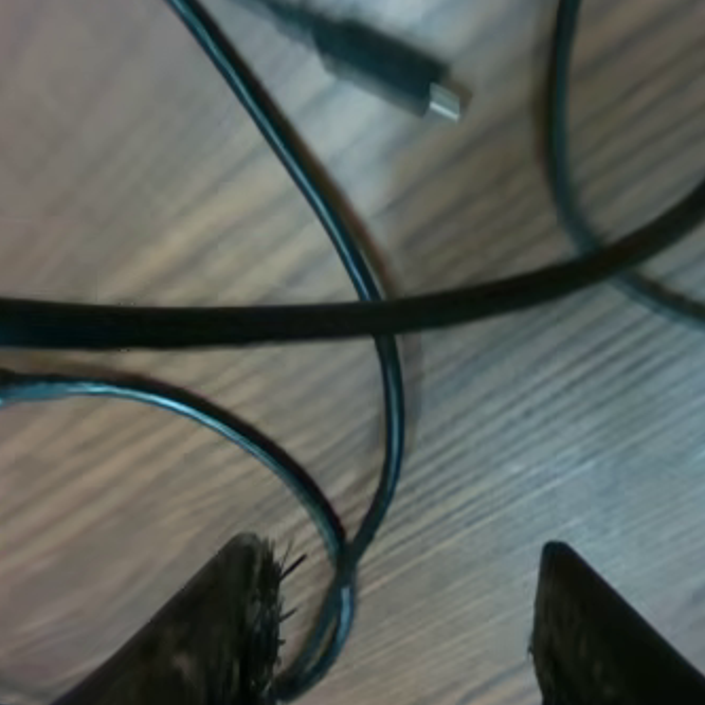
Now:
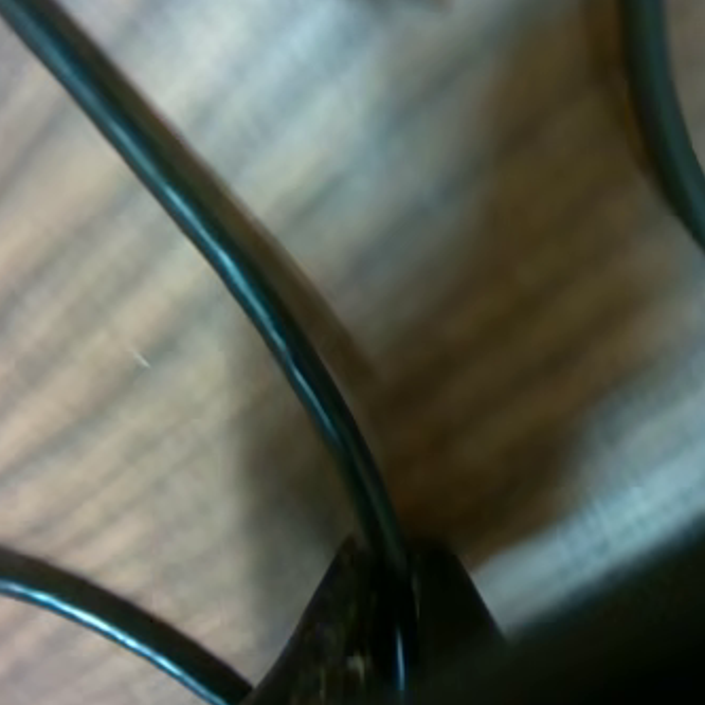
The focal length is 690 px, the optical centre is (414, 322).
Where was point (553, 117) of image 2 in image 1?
[512, 177]
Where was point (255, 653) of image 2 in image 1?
[318, 460]
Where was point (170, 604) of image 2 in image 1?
[275, 430]
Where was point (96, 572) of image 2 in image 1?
[234, 407]
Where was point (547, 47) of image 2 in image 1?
[511, 144]
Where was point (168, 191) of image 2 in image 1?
[315, 198]
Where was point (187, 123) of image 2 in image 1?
[325, 163]
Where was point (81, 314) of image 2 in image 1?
[248, 258]
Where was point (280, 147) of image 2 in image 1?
[373, 179]
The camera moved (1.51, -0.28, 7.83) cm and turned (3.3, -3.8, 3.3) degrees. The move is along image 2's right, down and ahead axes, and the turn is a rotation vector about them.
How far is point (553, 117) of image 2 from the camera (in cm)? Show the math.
In image 1: (512, 177)
Lens distortion: small
Without the rotation = (512, 177) rotated by (-3.3, 3.8, -3.3) degrees = (550, 210)
Parallax in y = 210 - 117 = 93 px
Pixels from centre = 210 - 322 = -112 px
Depth = (focal length * move down - pixels from centre * move ahead) / parallax = (690 * (-0.28) - (-112) * 7.83) / 93 = (-193.2 - (-876.96)) / 93 = 683.76 / 93 = 7.4 cm
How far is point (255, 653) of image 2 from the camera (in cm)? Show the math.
In image 1: (318, 460)
Lens distortion: small
Without the rotation = (318, 460) rotated by (-3.3, 3.8, -3.3) degrees = (373, 505)
Parallax in y = 505 - 653 = -148 px
Pixels from centre = 505 - 322 = 183 px
Depth = (focal length * move down - pixels from centre * move ahead) / parallax = (690 * (-0.28) - 183 * 7.83) / (-148) = (-193.2 - 1432.89) / (-148) = -1626.09 / (-148) = 11.0 cm
